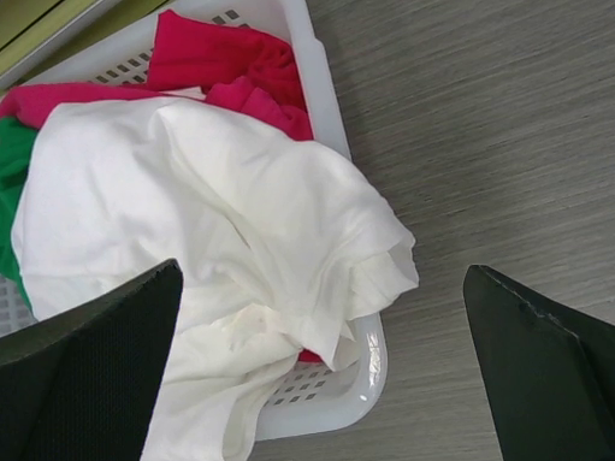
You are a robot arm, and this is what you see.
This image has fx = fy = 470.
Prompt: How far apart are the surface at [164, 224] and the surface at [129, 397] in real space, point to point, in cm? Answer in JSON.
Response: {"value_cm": 13.5}

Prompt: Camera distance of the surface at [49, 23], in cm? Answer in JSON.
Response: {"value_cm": 38.3}

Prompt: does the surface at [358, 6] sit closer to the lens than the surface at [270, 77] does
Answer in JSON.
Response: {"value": false}

